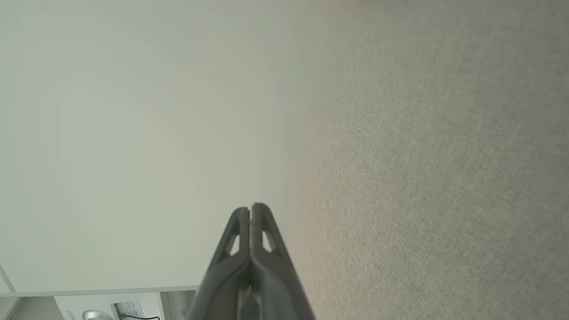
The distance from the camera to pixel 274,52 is 0.704 metres.
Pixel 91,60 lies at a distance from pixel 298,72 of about 0.470 metres.
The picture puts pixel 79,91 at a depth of 0.652 metres.
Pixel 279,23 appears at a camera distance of 0.678 metres.
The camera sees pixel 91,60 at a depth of 0.625 metres.
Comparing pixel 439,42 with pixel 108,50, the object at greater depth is pixel 108,50.
